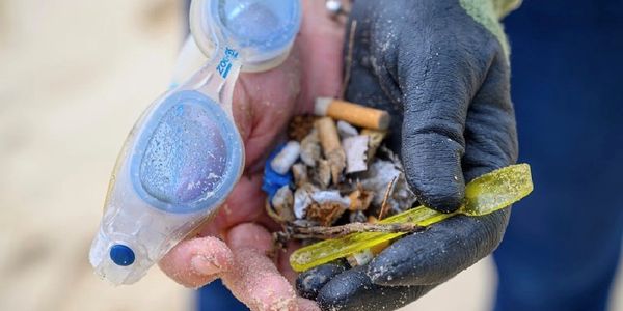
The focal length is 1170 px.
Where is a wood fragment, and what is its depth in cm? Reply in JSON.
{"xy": [350, 230], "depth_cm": 39.2}
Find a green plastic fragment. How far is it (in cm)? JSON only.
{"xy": [423, 216], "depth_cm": 38.0}
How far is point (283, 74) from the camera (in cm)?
45.1
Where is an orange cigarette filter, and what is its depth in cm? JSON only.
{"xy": [352, 113], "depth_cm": 44.2}
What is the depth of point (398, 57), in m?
0.410
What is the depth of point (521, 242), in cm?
55.5
